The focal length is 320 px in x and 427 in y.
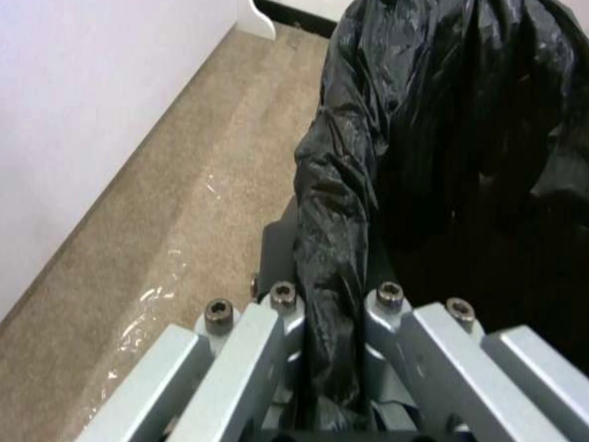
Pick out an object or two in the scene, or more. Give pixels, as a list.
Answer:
- crinkled black bag (339,246)

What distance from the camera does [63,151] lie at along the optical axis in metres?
0.48

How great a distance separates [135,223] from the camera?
593 mm

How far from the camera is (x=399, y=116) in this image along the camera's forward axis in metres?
0.16

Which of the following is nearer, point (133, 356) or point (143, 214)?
point (133, 356)

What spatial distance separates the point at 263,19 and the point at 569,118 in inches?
39.54

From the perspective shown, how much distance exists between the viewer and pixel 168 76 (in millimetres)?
728

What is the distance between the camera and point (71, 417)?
418mm

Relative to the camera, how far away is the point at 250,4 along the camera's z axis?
1021mm

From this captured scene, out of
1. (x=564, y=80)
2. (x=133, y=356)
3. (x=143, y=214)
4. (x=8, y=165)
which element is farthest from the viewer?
(x=143, y=214)

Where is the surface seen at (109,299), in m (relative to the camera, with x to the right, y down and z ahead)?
(-0.295, 0.094, 0.510)

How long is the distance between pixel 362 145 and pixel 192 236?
1.698 feet

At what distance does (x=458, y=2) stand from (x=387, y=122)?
0.213ft

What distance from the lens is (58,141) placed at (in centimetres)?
47.0

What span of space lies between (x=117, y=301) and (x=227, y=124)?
0.41 m

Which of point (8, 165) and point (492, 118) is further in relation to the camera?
point (8, 165)

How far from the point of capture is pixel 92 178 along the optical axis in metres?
0.56

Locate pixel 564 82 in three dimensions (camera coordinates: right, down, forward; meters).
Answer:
(0.135, -0.052, 0.164)
